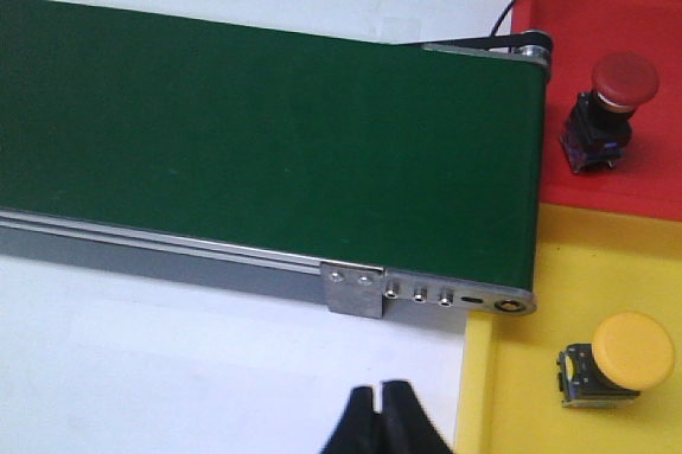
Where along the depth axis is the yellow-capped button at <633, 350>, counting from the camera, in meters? approx. 0.28 meters
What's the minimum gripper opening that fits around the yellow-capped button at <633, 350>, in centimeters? approx. 4 centimeters
